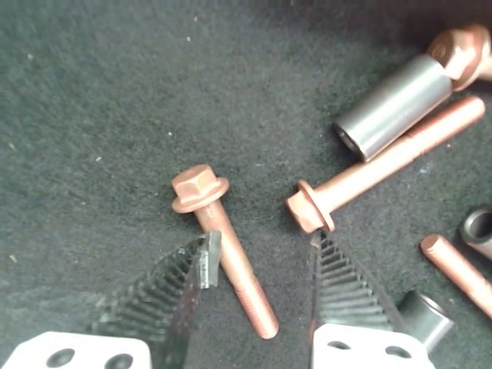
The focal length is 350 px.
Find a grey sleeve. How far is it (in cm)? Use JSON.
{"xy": [393, 108], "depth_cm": 10.1}
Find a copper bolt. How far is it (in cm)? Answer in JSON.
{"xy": [226, 254], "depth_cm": 12.4}
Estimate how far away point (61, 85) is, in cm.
11.1
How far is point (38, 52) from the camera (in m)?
0.108
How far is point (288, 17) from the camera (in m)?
0.107
